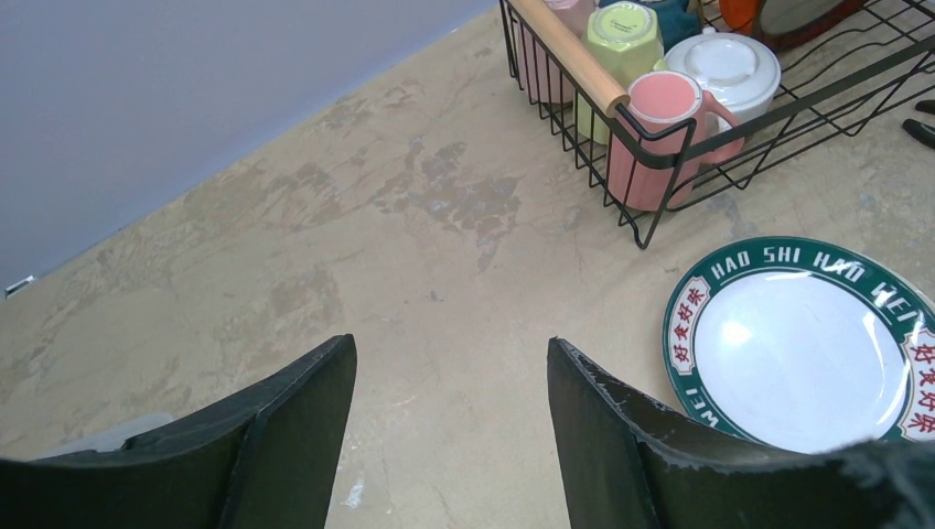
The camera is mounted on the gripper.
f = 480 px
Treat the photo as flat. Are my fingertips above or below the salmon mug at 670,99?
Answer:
Below.
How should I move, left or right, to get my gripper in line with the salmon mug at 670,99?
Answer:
Right.
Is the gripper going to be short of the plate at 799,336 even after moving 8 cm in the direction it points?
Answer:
Yes.
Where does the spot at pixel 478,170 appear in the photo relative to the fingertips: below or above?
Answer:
Above.
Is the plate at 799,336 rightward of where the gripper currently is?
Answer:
Yes.
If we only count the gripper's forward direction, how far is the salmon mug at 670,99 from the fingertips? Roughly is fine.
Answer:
26 cm.
